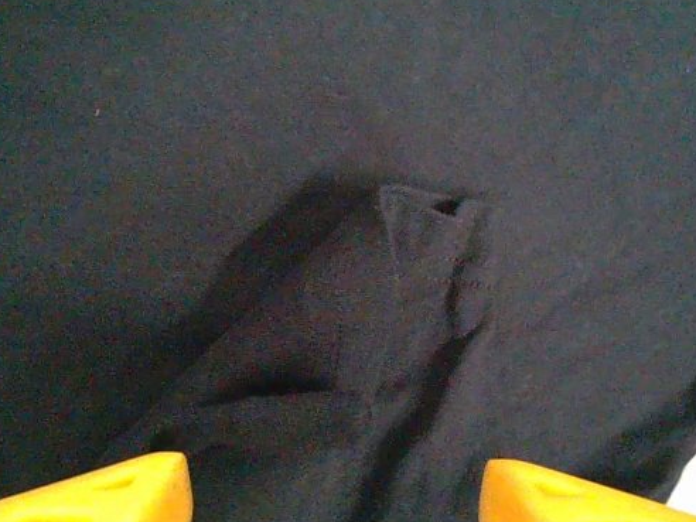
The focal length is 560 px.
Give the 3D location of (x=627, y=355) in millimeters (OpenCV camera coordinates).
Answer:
(86, 29, 172)

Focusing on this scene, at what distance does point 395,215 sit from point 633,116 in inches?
3.48

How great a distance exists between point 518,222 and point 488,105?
37 mm

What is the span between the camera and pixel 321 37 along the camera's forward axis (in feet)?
0.53

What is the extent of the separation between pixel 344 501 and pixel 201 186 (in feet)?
0.32

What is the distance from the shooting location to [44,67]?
0.15 metres

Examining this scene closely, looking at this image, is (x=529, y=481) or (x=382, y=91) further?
(x=382, y=91)

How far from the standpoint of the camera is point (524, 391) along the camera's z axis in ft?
0.54

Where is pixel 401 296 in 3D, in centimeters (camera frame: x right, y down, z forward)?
(1.5, 1.0, 15.8)

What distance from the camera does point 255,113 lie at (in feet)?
0.52

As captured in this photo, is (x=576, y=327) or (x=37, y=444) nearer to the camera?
(x=37, y=444)

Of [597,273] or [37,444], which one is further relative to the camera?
[597,273]

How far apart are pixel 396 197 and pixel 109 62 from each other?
0.285ft

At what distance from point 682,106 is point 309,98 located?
123 millimetres

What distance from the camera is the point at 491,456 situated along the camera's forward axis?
162mm

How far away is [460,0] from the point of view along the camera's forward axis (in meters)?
0.17

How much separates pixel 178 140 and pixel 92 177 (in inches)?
0.98

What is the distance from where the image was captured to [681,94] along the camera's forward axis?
0.18 meters

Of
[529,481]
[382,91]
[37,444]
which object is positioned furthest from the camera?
[382,91]

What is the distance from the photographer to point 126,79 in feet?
0.50

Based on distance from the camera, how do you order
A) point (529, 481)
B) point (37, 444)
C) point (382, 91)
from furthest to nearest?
point (382, 91)
point (37, 444)
point (529, 481)

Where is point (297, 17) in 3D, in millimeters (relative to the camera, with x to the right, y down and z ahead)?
(-14, -70, 162)

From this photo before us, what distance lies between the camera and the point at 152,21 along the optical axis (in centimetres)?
15.3
